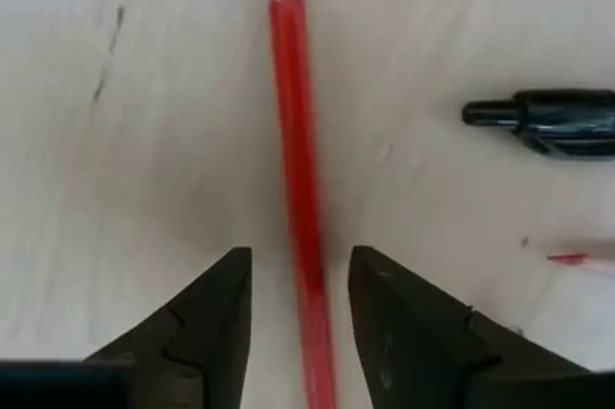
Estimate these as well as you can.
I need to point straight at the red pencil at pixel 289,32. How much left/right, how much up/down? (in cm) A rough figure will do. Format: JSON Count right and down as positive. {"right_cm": 0, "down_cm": -5}
